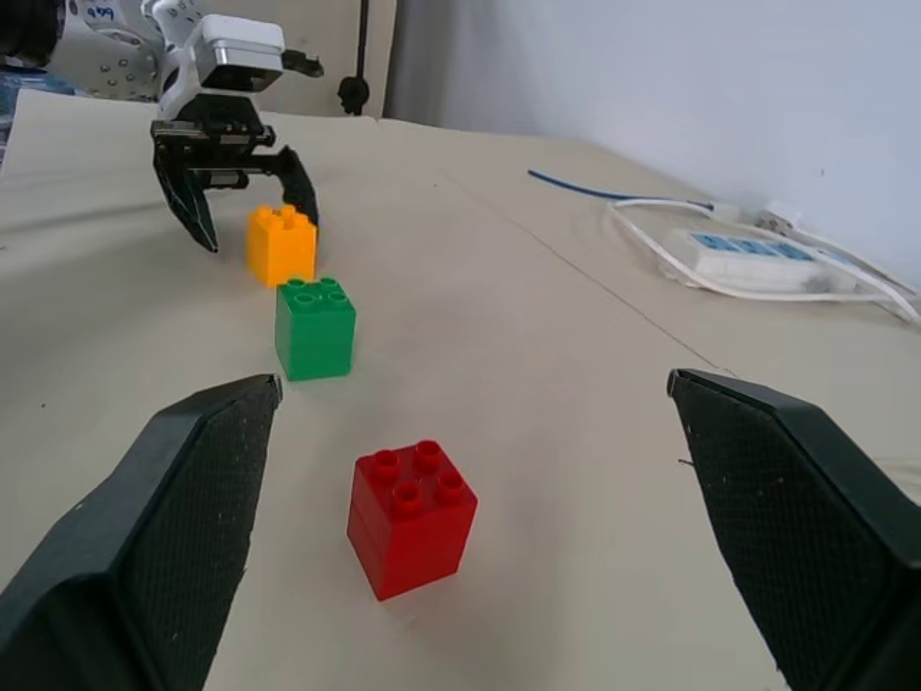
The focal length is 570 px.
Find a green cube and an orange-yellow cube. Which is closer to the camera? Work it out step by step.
Green cube: pixel (314, 313), depth ≈ 26.6 cm
Orange-yellow cube: pixel (279, 236), depth ≈ 33.1 cm
Depths: 26.6 < 33.1
Closer: green cube
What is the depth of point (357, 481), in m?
0.19
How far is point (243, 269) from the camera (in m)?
0.36
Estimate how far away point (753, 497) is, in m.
0.08
